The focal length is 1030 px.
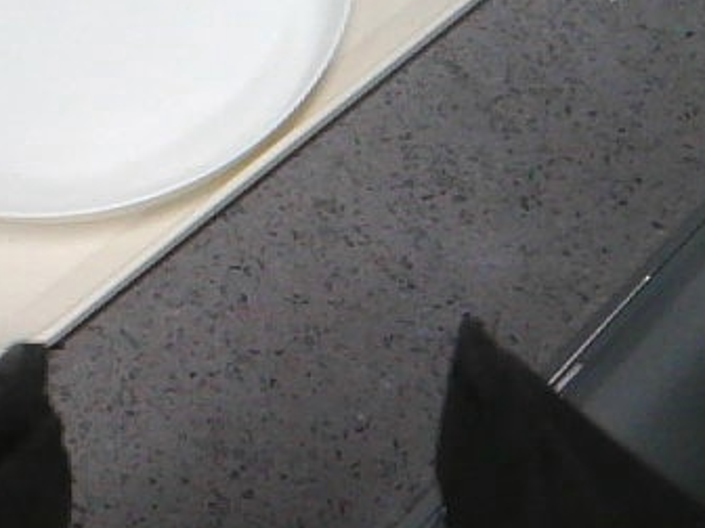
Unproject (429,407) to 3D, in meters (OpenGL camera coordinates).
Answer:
(0.020, -0.038, -0.284)

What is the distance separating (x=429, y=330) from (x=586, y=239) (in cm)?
5.5

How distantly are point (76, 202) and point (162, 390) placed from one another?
62 millimetres

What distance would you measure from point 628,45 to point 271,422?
0.168 meters

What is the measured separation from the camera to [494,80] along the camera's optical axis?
1.084ft

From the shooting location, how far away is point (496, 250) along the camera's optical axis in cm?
30.5

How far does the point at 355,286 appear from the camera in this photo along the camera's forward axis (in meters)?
0.299

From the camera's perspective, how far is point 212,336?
29.0 cm

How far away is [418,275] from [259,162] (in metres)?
0.058

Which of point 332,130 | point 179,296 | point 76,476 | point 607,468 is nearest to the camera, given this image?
point 607,468

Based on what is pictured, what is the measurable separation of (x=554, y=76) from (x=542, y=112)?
0.015 meters

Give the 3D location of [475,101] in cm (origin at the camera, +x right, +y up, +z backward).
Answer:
(3.9, 5.1, -32.7)

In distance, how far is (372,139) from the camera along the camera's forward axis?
12.57 inches

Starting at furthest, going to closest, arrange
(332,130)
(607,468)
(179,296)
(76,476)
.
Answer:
(332,130) > (179,296) > (76,476) > (607,468)

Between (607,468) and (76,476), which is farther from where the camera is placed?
(76,476)

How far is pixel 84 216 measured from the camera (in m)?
0.288

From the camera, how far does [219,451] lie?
0.908ft

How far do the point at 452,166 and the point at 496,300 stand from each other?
0.148 feet

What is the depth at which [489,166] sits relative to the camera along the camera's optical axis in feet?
1.040

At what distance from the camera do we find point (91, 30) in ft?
1.078

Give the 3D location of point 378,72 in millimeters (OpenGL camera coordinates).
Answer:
(8, 60, -320)

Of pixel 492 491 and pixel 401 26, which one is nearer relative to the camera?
pixel 492 491

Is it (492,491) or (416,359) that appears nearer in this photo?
(492,491)
